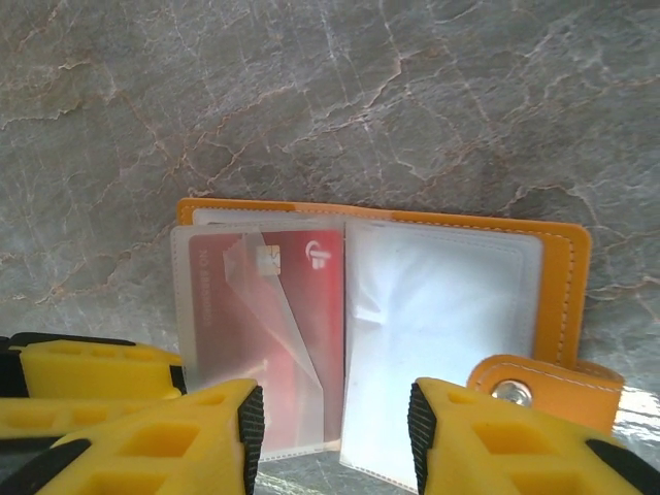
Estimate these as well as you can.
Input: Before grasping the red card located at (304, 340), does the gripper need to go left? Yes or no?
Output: Yes.
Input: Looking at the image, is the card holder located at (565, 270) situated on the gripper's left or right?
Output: Right, no doubt.
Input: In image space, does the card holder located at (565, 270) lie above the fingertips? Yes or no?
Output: Yes.
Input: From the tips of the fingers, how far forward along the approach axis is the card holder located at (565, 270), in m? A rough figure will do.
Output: 0.04 m forward.
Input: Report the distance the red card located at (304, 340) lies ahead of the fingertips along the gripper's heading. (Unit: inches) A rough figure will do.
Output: 2 in or so.
